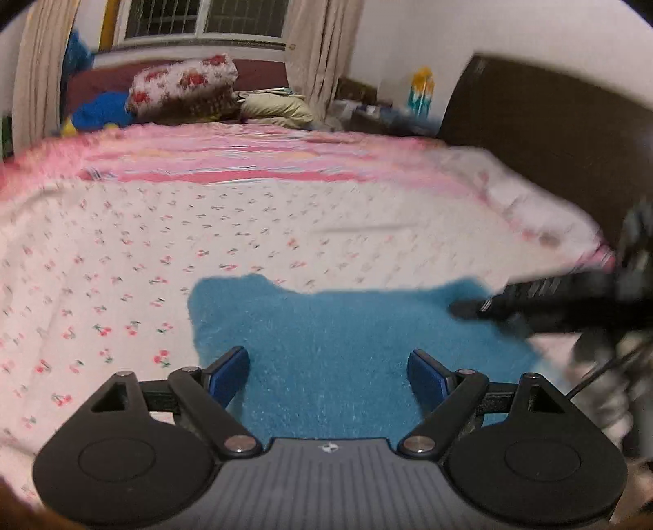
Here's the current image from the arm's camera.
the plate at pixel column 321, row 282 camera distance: No plate in view.
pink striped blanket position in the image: column 245, row 159
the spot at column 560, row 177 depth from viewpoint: 84.8 centimeters.
